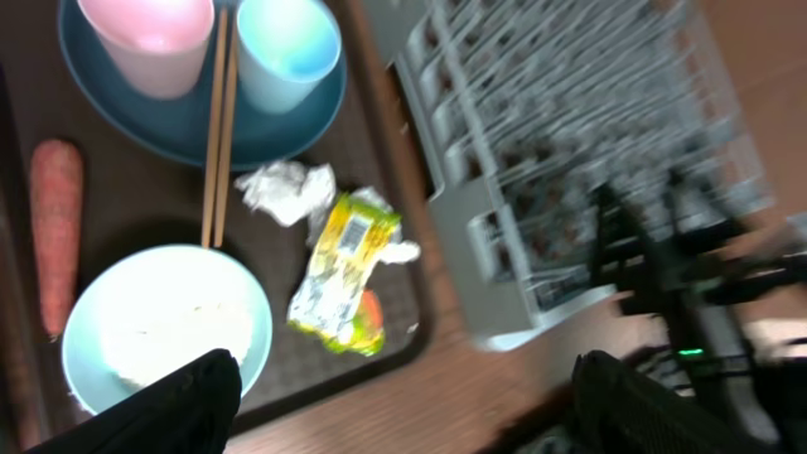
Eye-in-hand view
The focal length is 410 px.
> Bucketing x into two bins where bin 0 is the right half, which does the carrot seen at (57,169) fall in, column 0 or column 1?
Column 1
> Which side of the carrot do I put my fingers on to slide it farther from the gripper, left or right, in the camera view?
Right
